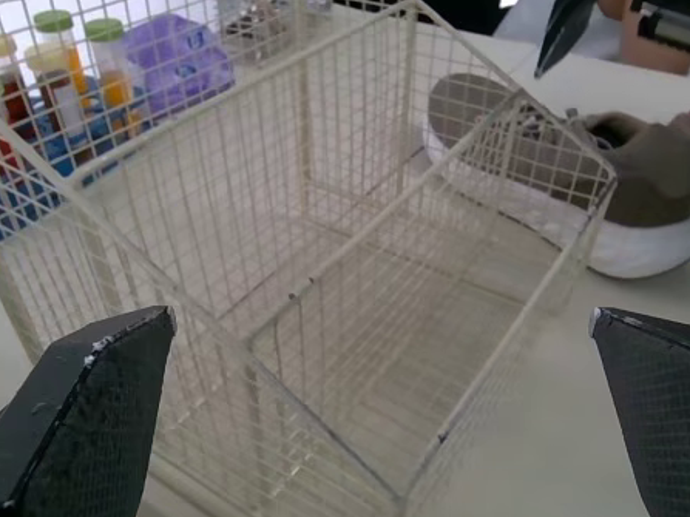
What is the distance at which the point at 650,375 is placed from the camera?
0.276 feet

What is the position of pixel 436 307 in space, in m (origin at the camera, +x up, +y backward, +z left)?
(-0.033, -0.407, -0.061)

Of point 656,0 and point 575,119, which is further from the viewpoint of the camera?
point 575,119

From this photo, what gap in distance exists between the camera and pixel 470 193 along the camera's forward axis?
403 mm

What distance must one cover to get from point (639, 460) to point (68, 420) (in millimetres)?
77

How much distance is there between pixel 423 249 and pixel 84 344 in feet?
1.258

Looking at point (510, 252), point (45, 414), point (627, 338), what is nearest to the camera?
point (45, 414)

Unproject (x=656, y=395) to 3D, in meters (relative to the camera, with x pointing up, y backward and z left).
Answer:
(-0.019, -0.082, -0.042)

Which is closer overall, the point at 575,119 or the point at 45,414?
the point at 45,414

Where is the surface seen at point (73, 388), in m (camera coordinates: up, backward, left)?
(-0.014, -0.064, 0.029)

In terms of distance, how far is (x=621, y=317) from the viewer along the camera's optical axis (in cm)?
9.3

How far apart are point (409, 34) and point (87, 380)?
1.063ft

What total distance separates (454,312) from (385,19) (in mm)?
187

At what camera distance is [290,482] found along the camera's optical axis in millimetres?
306

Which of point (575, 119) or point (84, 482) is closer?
point (84, 482)

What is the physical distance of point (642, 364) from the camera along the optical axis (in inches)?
3.39

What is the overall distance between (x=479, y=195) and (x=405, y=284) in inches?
3.10

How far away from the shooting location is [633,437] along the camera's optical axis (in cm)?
8.9

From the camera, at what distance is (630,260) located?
418mm

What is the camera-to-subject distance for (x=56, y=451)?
0.193ft

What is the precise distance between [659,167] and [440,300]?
164 mm

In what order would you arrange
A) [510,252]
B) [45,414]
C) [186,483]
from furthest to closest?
[510,252]
[186,483]
[45,414]

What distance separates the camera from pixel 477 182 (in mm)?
399
